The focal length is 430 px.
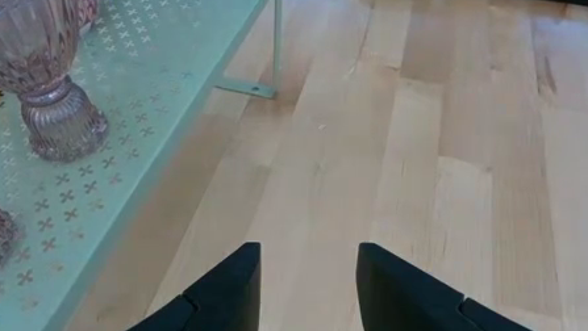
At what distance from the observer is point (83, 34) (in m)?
0.269

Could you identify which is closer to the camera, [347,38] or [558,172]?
[558,172]

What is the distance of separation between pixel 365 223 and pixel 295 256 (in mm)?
65

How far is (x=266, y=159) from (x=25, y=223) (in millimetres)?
229

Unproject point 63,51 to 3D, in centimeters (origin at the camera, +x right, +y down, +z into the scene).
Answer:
(-9.4, -4.6, 16.9)

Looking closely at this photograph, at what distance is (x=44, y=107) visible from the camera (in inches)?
7.34

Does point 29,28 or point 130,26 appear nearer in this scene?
point 29,28

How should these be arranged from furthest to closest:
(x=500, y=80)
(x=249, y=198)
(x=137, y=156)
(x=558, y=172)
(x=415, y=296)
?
1. (x=500, y=80)
2. (x=558, y=172)
3. (x=249, y=198)
4. (x=137, y=156)
5. (x=415, y=296)

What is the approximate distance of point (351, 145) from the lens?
0.404 m

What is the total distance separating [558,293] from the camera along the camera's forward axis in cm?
32.0

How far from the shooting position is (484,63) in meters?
0.491

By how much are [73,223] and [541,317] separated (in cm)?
31.3

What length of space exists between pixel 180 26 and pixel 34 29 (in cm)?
13.6

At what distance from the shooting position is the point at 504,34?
0.528 metres

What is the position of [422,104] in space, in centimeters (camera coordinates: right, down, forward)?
(13.0, -6.2, 44.4)

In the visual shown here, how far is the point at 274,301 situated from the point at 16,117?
202 mm

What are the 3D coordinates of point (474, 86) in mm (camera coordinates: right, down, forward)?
(189, -84, 466)

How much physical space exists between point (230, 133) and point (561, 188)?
29.8 cm

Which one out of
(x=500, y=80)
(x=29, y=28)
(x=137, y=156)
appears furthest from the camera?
(x=500, y=80)

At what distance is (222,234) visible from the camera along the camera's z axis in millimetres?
337

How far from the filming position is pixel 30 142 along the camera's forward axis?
0.203 metres

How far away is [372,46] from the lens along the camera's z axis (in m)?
0.503

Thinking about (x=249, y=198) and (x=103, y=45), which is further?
(x=249, y=198)
